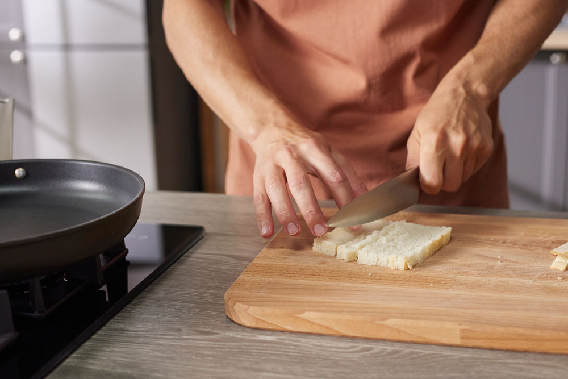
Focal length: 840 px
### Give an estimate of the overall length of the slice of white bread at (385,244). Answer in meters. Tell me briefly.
Looks like 0.115 metres.

